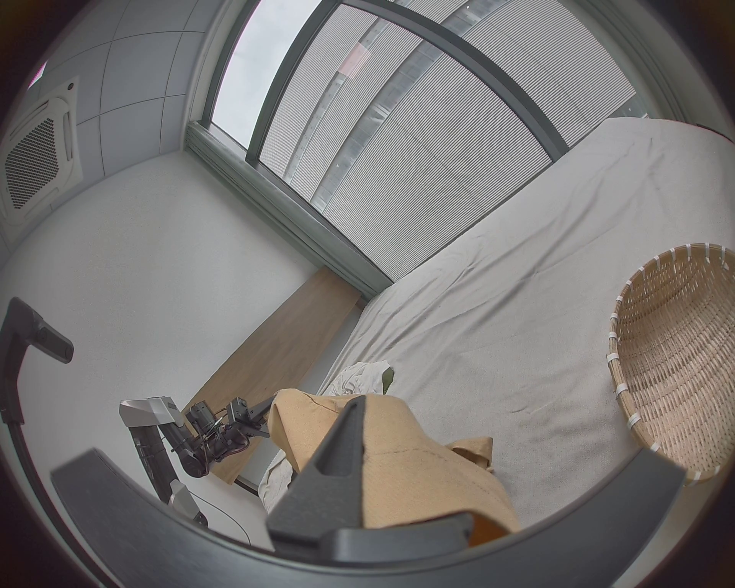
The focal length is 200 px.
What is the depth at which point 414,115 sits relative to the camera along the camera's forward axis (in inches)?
33.60

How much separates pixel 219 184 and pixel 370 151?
144.1 centimetres

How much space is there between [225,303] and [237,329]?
0.191m

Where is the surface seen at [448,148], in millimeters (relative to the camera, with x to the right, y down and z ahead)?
(450, -807, 896)

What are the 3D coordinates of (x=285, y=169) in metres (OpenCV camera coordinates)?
(-0.661, -1.009, 1.369)

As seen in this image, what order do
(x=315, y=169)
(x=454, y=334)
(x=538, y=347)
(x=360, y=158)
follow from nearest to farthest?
1. (x=538, y=347)
2. (x=454, y=334)
3. (x=360, y=158)
4. (x=315, y=169)

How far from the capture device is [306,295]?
1.363 metres

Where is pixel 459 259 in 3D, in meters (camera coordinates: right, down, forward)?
(0.402, -0.152, 0.812)

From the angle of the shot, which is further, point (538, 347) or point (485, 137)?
point (485, 137)

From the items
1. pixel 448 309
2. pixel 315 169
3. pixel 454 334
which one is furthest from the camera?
pixel 315 169

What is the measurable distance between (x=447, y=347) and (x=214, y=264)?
143.8 cm

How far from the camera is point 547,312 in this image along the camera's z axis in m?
0.299

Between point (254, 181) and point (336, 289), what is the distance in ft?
3.557

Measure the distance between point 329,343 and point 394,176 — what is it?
3.797ft

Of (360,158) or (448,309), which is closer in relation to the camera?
(448,309)

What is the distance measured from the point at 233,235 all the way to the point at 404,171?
1.307 meters

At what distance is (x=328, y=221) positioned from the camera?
1.498m

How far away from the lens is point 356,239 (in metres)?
1.494

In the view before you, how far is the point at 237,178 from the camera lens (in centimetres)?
130.9

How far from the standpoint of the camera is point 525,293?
379 millimetres

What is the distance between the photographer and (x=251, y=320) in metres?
1.118

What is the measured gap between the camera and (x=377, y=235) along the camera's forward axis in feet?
4.593
